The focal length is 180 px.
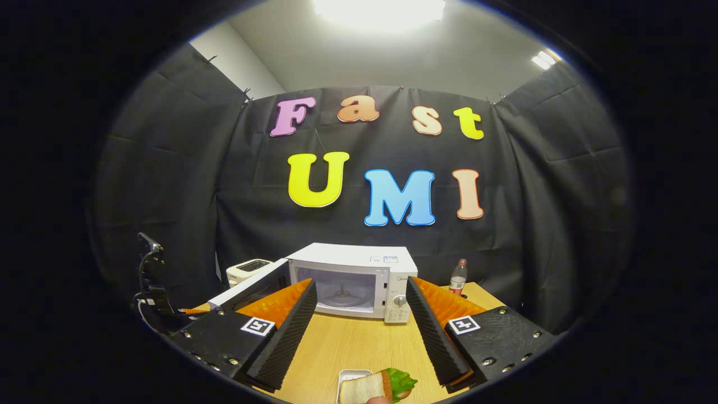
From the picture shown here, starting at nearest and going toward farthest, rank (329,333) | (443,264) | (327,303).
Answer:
(329,333), (327,303), (443,264)

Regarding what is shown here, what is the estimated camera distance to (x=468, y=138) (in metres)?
0.843

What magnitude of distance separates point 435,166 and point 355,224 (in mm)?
524

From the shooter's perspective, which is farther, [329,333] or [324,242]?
[324,242]

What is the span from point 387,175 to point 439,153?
323mm

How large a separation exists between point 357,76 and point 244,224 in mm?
2258

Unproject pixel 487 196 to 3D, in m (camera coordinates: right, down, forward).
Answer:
(0.690, -0.058, 0.800)

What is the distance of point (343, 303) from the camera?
53.4 cm

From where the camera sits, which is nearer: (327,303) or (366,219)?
(327,303)

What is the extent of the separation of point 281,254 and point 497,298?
1.247 m

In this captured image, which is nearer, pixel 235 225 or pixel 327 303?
pixel 327 303

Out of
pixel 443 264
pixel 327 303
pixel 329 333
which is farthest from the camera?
pixel 443 264

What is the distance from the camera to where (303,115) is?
0.900 meters

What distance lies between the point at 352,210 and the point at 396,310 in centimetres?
53.5

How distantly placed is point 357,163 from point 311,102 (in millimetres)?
557

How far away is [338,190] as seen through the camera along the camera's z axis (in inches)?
33.40

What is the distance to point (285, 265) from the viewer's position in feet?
1.590

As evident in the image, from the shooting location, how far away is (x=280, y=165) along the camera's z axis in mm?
875

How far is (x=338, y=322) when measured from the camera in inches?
18.54

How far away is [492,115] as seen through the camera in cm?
83.1

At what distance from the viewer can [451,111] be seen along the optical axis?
869mm

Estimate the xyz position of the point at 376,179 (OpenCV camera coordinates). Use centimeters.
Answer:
(7.6, -14.3, 85.2)

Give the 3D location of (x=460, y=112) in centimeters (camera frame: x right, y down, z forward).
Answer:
(62.7, -67.0, 86.3)
